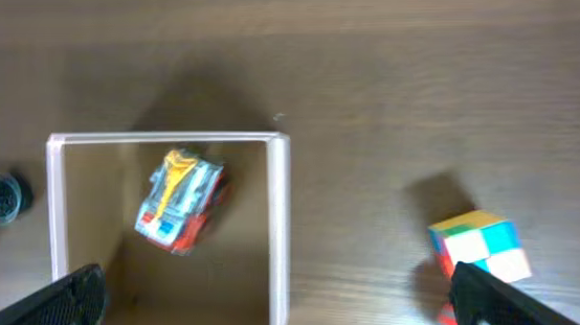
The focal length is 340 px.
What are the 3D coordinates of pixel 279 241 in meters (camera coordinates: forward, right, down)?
(0.253, -0.008, 0.059)

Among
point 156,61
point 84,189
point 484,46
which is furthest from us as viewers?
point 156,61

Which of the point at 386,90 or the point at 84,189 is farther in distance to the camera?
the point at 386,90

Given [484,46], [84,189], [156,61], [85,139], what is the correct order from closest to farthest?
1. [85,139]
2. [84,189]
3. [484,46]
4. [156,61]

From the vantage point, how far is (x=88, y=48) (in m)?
0.361

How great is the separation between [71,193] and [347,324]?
29.2cm

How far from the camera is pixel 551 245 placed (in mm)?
333

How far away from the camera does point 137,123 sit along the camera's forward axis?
361 mm

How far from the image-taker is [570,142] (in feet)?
1.074

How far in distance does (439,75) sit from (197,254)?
306 mm

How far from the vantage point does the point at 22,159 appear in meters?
0.375

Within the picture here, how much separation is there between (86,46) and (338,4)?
0.277m

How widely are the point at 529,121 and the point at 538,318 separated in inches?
12.74

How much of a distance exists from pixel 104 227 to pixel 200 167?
13.1 cm

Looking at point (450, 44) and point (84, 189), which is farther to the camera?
point (450, 44)

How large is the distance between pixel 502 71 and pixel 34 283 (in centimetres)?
55.4

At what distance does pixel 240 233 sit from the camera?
0.357m

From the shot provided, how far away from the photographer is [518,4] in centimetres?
32.5

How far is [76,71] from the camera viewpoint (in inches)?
14.33

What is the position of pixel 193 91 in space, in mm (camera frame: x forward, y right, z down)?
(354, -103, -75)

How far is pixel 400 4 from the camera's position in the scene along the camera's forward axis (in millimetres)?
333

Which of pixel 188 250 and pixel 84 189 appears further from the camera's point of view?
pixel 188 250

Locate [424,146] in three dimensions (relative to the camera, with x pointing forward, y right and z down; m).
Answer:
(0.338, 0.130, -0.015)
